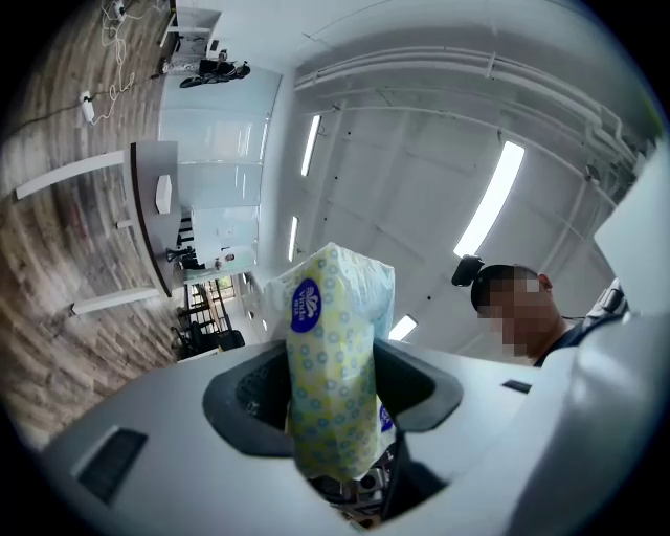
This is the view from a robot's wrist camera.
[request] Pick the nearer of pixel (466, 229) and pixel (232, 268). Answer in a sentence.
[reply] Weighing pixel (466, 229) against pixel (232, 268) for camera distance, the nearer is pixel (466, 229).
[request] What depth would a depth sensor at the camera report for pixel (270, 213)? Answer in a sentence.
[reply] In this image, the depth of pixel (270, 213) is roughly 414 cm.
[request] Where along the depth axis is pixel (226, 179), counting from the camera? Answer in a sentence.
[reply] The depth of pixel (226, 179) is 288 cm.
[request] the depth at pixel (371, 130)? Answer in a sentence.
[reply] Seen from the camera, pixel (371, 130) lies at a depth of 247 cm.
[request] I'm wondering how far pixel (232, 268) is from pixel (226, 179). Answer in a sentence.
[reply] The distance of pixel (226, 179) from pixel (232, 268) is about 259 cm.
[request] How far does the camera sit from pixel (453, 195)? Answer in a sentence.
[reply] Pixel (453, 195) has a depth from the camera of 187 cm.
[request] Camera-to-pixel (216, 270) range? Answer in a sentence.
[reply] The distance between the lens and pixel (216, 270) is 400 cm.
